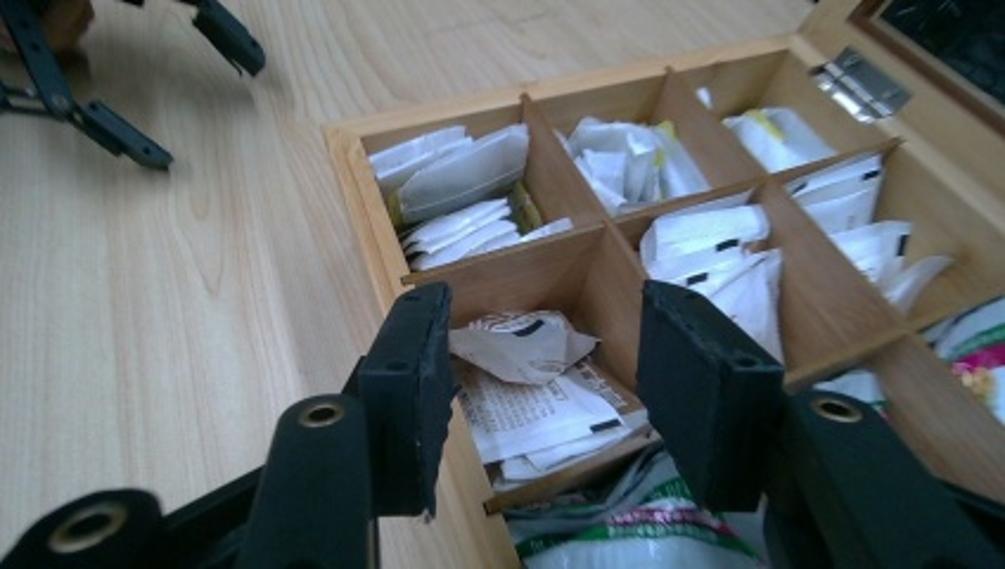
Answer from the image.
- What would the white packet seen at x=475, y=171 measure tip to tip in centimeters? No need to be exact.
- 6 cm
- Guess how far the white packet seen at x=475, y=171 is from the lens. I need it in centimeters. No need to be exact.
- 20 cm
